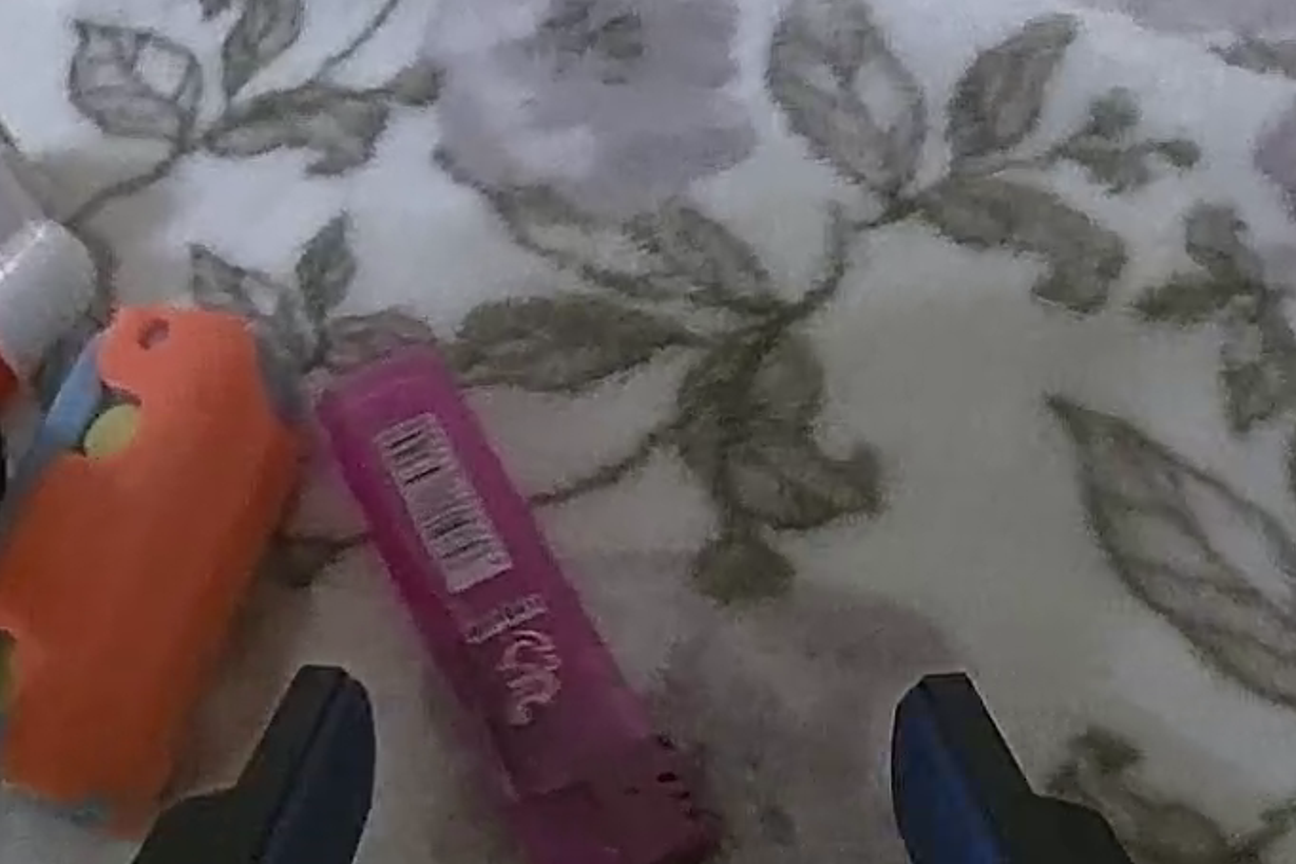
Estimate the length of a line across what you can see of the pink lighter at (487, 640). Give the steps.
Physical size ≈ 1.9 cm
Edge pixels: (439, 667), (576, 592)
Apparent size = √((576 − 439)² + (667 − 592)²) = 156 px
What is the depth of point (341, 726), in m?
0.107
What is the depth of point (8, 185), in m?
0.179
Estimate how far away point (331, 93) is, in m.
0.213
